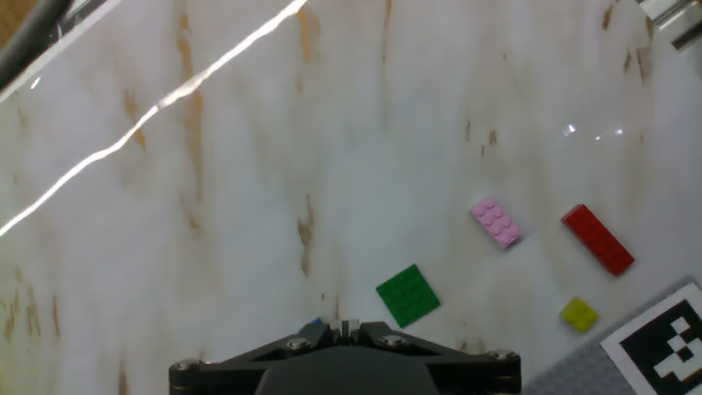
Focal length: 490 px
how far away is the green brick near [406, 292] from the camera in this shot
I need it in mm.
338 mm

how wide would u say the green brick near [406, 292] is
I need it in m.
0.031 m

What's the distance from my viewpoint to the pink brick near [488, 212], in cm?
32.9 cm

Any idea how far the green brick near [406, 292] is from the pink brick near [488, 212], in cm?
7.7 cm

